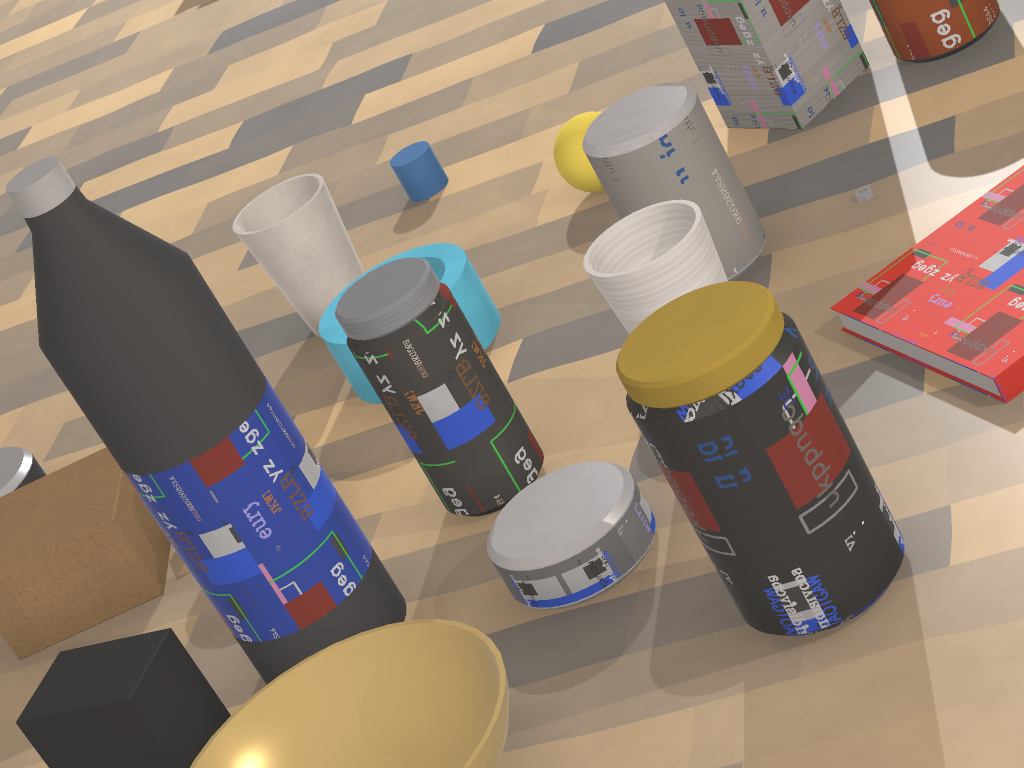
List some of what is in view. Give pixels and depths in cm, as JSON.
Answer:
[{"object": "cup", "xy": [300, 244], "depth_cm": 165.7}, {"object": "box", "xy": [75, 553], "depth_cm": 149.0}]

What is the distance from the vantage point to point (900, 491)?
1230mm

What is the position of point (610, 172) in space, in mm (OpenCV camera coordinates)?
(57, -123, 1463)

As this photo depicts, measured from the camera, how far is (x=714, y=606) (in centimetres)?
122.4

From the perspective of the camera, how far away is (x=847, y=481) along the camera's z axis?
1.14 metres

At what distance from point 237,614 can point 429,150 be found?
583mm

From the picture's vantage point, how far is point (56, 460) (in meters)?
1.75

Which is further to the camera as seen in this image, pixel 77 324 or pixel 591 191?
pixel 591 191

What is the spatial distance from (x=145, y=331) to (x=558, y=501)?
234 mm

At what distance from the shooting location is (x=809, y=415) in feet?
3.68

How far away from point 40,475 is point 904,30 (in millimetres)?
641

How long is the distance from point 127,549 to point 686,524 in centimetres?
37.3

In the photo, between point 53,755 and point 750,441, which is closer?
point 750,441

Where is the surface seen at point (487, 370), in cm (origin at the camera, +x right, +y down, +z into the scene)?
(-1.3, -0.7, 137.6)

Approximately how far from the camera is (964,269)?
1.34 metres

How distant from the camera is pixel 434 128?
192.8cm

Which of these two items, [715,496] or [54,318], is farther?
[54,318]

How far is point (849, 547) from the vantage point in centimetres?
114.4
